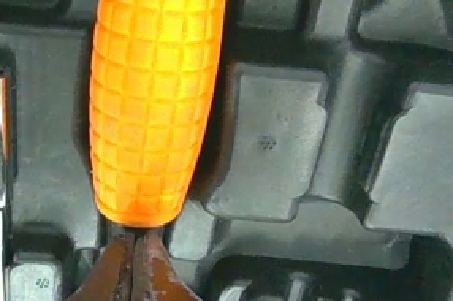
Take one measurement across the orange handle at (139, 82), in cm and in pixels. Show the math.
Actual span ~ 2.8 cm
Edge pixels: (92, 77), (213, 92)
Apparent span = sqrt((213 - 92)**2 + (92 - 77)**2) = 122 px
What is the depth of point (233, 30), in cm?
15.1
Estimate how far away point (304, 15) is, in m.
0.15
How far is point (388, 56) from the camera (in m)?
0.15
